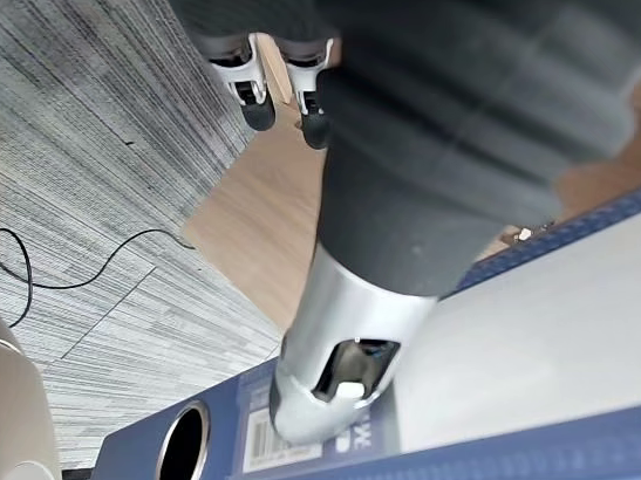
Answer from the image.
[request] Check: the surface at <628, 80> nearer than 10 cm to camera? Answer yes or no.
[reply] Yes
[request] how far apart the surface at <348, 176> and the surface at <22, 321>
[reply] 100.9 cm
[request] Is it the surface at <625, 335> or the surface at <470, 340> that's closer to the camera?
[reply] The surface at <625, 335>
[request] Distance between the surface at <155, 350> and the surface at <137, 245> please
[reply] 42.0 cm
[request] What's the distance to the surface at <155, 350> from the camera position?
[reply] 116.9 cm
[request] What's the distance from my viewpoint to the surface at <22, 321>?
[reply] 82.6 cm
